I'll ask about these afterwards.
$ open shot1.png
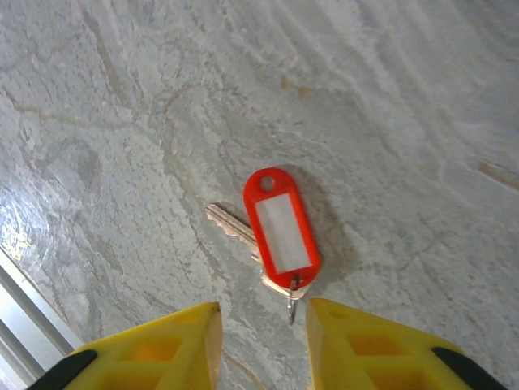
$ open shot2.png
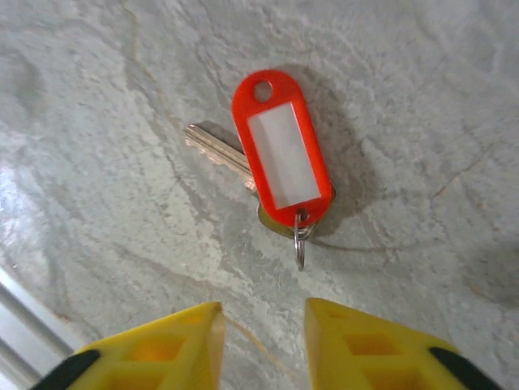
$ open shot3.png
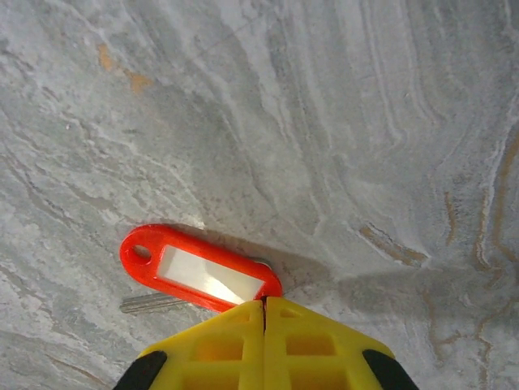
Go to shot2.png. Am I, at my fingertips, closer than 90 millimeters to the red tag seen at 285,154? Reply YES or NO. YES.
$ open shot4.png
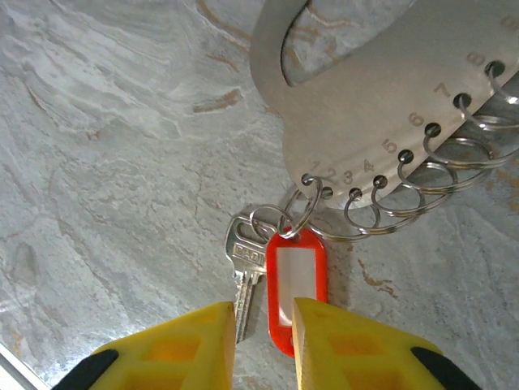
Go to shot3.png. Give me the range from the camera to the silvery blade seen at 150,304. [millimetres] It's 104 millimeters away.
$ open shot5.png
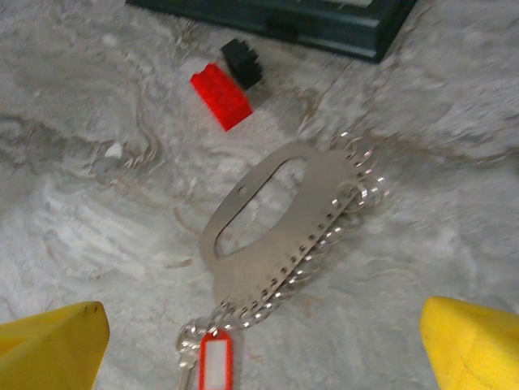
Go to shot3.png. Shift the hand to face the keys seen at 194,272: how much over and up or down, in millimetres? The move is 20 millimeters to the left and 11 millimeters up.
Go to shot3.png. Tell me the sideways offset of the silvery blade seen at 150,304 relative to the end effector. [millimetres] Best guess: 38 millimeters to the left.
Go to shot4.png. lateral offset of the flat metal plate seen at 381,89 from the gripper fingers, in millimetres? Maybe 37 millimeters to the right.
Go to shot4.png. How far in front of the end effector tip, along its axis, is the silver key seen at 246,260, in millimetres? About 34 millimeters, forward only.
